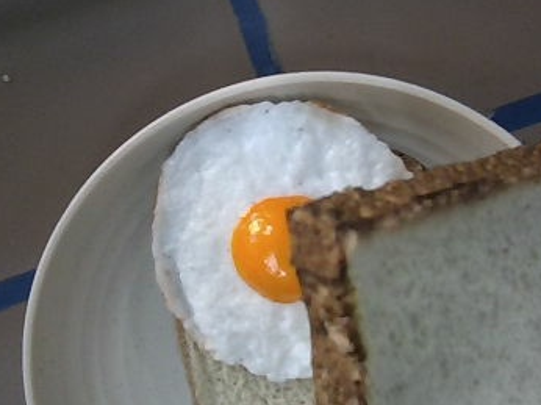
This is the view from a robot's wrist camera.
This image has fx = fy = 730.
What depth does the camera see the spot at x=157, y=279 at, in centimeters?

25.7 centimeters.

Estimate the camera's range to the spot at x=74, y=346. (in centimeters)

25.1 centimeters.

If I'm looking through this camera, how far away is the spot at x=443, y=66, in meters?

0.252 meters.

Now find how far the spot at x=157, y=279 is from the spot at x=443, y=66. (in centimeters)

12.4 centimeters.

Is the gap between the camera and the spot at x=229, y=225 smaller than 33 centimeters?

Yep.

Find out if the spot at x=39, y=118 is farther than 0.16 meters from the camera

Yep.

